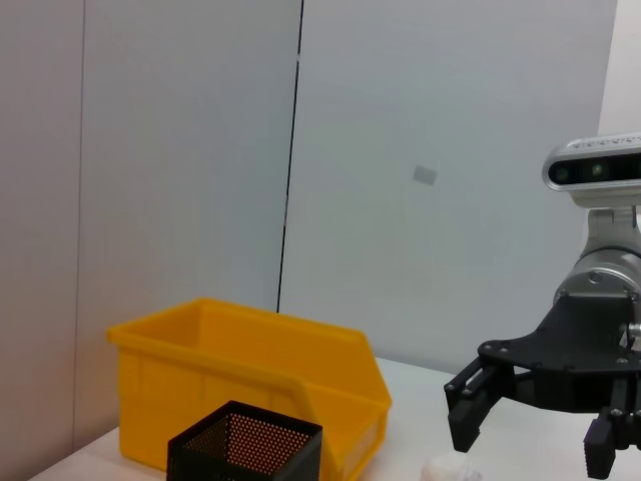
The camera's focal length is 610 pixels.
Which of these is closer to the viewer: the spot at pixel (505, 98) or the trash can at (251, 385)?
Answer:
the trash can at (251, 385)
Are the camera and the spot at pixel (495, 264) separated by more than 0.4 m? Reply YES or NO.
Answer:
YES
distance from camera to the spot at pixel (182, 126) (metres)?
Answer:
approximately 0.64 m
